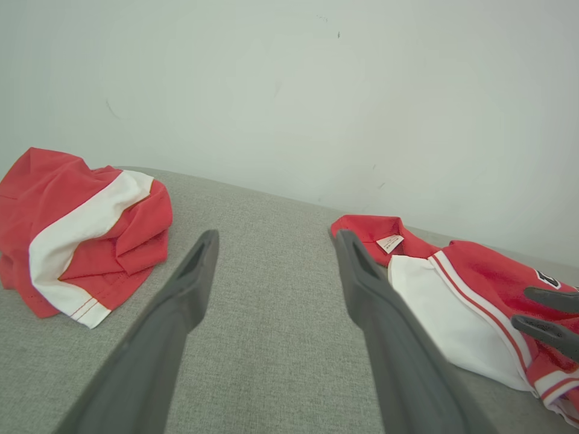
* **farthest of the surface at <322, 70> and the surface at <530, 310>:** the surface at <322, 70>
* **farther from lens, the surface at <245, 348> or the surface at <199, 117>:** the surface at <199, 117>
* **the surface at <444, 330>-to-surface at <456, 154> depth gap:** 0.335 meters
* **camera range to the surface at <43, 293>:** 0.188 meters
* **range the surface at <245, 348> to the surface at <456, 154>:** 0.574 meters
